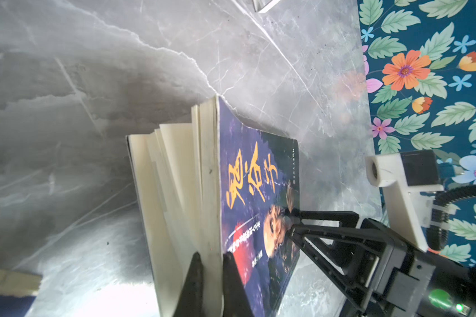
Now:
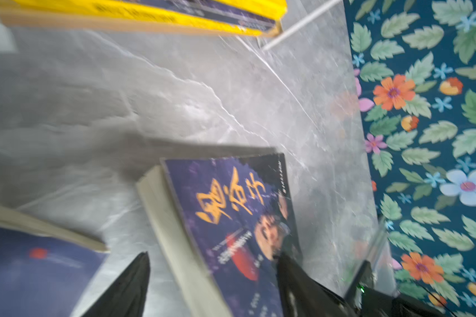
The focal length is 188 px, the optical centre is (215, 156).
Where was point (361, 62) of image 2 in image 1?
[370, 37]
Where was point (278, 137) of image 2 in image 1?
[278, 122]
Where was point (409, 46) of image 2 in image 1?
[427, 15]
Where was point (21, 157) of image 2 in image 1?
out of view
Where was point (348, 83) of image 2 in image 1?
[356, 60]
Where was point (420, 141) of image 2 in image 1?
[433, 124]
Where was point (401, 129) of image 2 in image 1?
[412, 112]
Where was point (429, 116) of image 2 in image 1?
[444, 96]
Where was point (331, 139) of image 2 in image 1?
[338, 124]
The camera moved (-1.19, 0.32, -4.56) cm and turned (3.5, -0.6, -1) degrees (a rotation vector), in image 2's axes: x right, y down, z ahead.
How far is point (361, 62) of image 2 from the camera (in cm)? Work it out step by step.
Match in image 1: (370, 37)
Lens distortion: small, but non-square pixels can throw off triangulation
Depth ≈ 56.7 cm
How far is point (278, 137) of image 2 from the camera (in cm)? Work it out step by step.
Match in image 1: (278, 122)
Lens distortion: small
Without the rotation = (278, 122) rotated by (-3.5, 0.6, 1) degrees = (280, 135)
Shift in x = 280 − 278 = 2 px, too small to triangulate
Depth ≈ 29.5 cm
